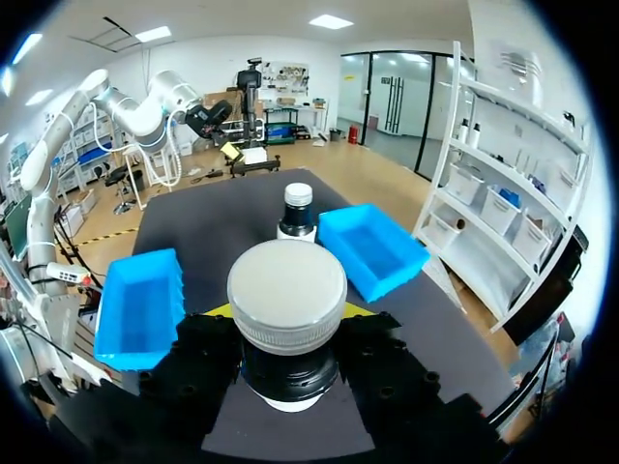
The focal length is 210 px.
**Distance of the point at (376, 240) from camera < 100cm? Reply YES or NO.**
YES

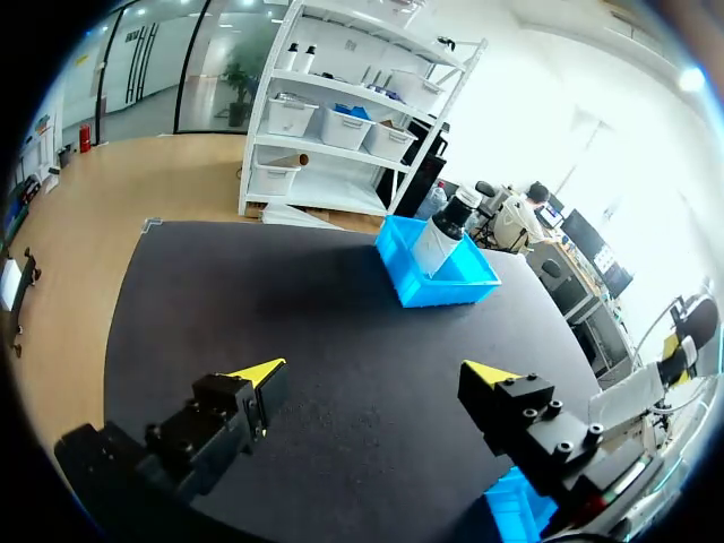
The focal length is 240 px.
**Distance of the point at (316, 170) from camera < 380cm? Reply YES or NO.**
YES

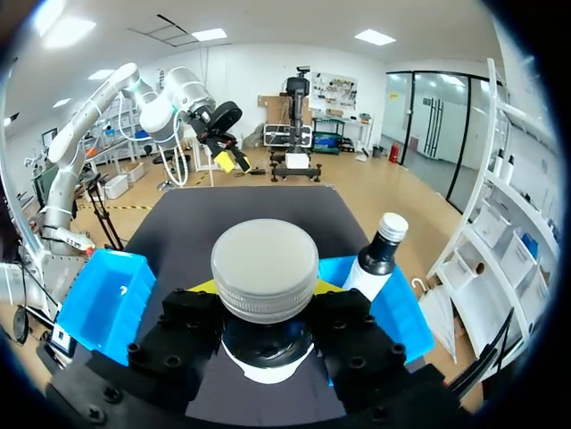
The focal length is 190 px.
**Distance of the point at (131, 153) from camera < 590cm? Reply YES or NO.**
YES

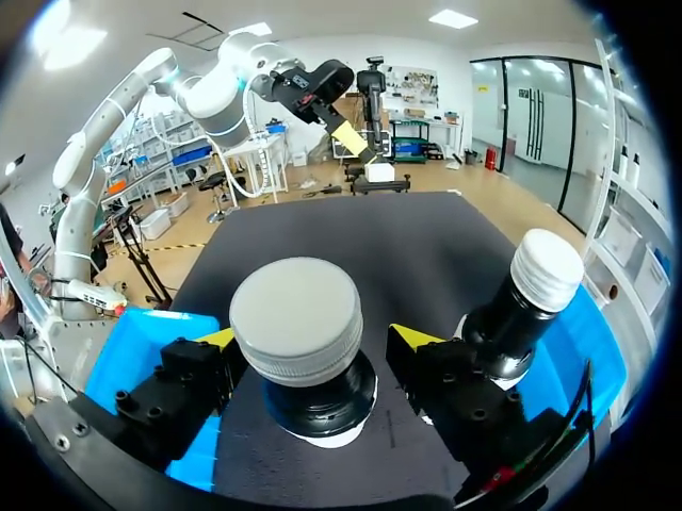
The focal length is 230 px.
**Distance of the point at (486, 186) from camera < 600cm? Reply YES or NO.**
YES

